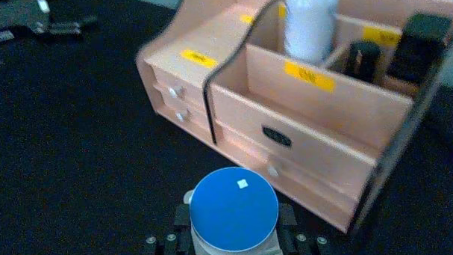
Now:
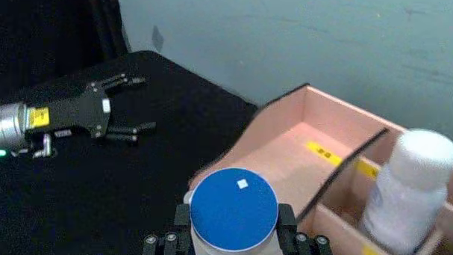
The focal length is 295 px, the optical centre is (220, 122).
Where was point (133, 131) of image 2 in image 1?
[75, 25]
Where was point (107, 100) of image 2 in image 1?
[43, 1]
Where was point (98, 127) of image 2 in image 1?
[39, 24]
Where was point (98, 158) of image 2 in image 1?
[49, 78]
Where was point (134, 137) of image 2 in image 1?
[78, 31]
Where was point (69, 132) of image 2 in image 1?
[11, 35]
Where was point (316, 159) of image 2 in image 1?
hidden
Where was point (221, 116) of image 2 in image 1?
hidden
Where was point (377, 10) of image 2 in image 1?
out of view
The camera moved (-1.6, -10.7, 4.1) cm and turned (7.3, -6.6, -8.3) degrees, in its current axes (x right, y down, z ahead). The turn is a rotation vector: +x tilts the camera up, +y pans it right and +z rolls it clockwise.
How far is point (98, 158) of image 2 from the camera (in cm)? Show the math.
In image 1: (49, 78)
Lens distortion: small
With the camera's turn undone = (49, 78) rotated by (-7.3, 6.6, 8.3) degrees = (99, 97)
Disparity in y = 97 - 158 = -61 px
Pixels from centre = 97 - 122 = -25 px
Depth = (focal length * move down - pixels from centre * move ahead) / disparity = (295 * (-10.7) - (-25) * 4.1) / (-61) = (-3156.5 - (-102.5)) / (-61) = -3054 / (-61) = 50.1 cm
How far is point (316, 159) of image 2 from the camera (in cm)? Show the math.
In image 1: hidden, so can't triangulate
Depth by eye ~ 33.9 cm
